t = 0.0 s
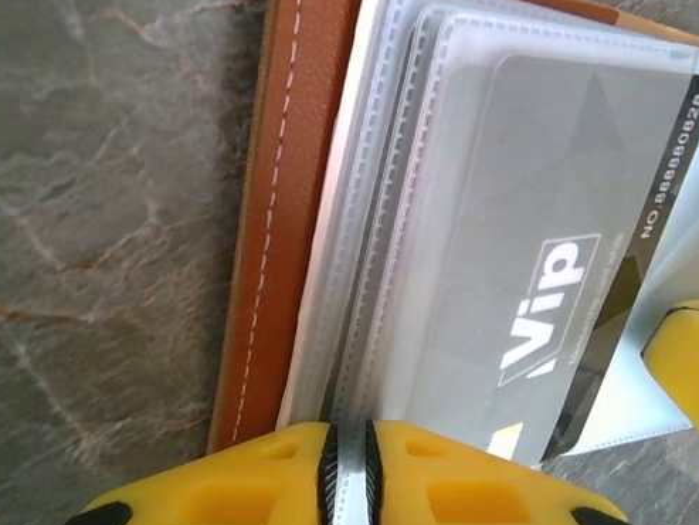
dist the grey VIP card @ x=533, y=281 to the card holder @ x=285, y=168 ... 51 millimetres.
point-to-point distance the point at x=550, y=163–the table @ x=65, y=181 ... 69 millimetres.
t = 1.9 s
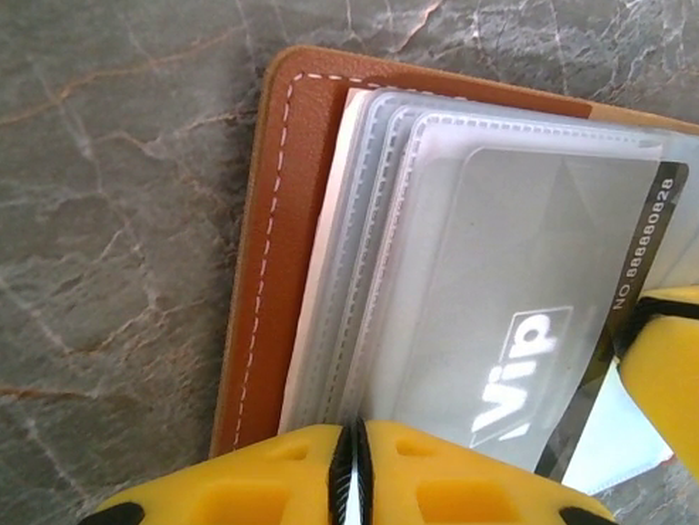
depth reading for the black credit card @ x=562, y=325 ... 108 millimetres.
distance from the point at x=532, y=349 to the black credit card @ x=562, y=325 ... 8 millimetres.
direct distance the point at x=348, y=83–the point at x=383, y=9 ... 15 millimetres.
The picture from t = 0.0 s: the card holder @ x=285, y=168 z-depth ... 70 millimetres.
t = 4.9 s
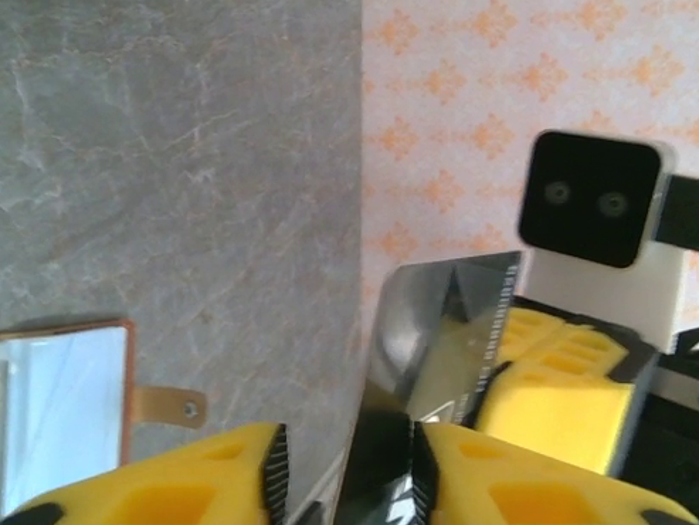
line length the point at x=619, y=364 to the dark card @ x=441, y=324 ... 73 millimetres.
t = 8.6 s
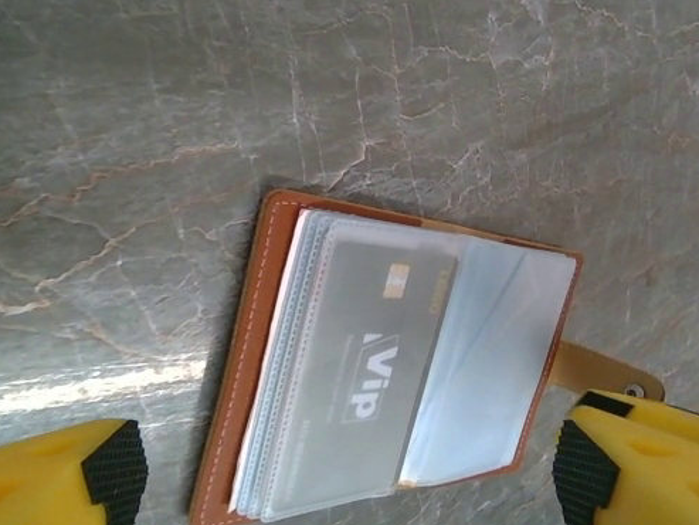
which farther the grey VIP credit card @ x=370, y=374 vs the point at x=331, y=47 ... The grey VIP credit card @ x=370, y=374.
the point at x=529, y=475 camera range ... 283 millimetres.
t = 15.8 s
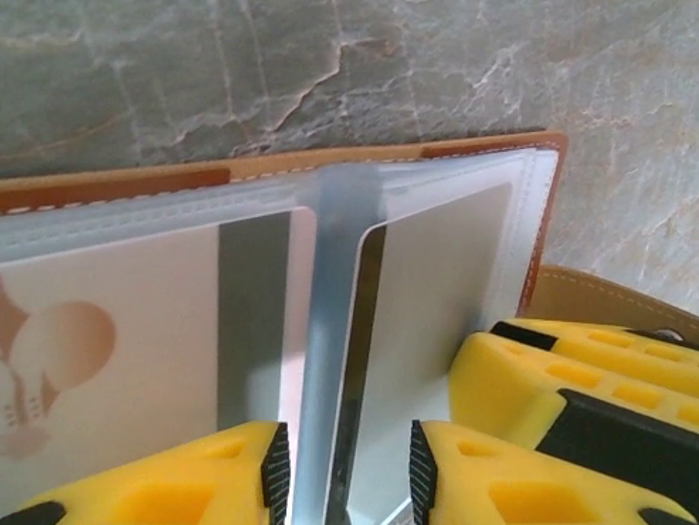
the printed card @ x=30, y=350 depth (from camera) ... 68 millimetres.
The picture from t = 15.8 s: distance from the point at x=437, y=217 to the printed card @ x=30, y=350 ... 75 millimetres.
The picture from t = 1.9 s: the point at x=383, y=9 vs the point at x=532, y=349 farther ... The point at x=532, y=349.
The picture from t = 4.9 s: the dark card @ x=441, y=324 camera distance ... 91 millimetres.
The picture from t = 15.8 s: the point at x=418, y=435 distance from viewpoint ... 87 millimetres.
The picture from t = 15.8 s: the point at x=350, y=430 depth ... 117 millimetres.
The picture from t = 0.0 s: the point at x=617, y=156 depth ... 94 millimetres.
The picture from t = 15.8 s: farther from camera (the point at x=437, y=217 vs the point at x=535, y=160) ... The point at x=535, y=160.
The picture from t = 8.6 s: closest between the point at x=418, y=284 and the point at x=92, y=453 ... The point at x=92, y=453.
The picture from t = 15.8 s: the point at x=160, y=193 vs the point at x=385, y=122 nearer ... The point at x=160, y=193.
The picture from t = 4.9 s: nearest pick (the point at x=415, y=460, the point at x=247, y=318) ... The point at x=415, y=460.
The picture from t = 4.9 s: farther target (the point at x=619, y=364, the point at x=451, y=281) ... The point at x=619, y=364.
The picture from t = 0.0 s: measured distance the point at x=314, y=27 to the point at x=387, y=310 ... 41 millimetres.
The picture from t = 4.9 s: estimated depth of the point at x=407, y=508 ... 100 millimetres.
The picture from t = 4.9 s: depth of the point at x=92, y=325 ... 297 millimetres.
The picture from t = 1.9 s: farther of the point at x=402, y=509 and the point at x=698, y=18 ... The point at x=698, y=18.
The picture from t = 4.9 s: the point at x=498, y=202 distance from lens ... 721 millimetres.
